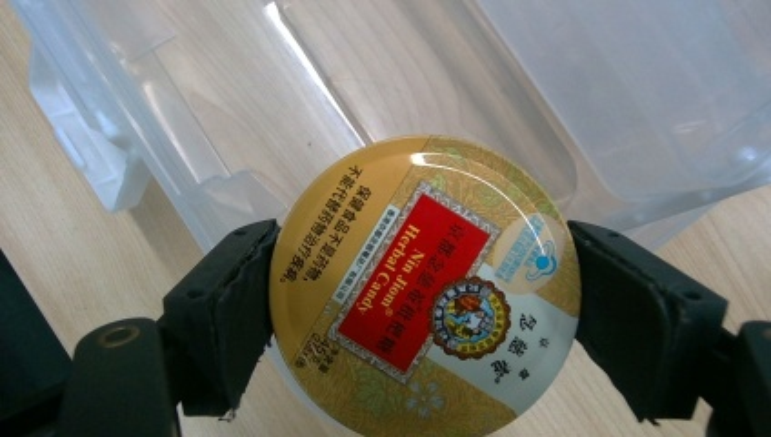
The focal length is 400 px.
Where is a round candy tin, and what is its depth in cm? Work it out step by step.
Pixel: (426, 286)
Opposite edges: (271, 285), (579, 285)
Apparent span = 579 - 271 = 308 px
True span ~ 6.5 cm
Distance = focal length * true span / apparent span = 400 * 6.5 / 308 = 8.4 cm
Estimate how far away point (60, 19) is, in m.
0.130
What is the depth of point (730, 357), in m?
0.061
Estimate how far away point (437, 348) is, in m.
0.081
